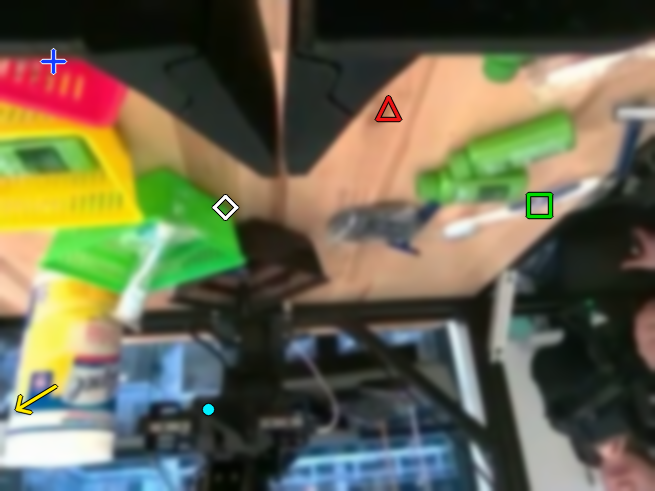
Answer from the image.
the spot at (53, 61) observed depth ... 27.2 cm
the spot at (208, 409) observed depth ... 51.1 cm
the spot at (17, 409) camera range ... 51.4 cm
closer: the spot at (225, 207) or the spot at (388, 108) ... the spot at (388, 108)
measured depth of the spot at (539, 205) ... 51.3 cm
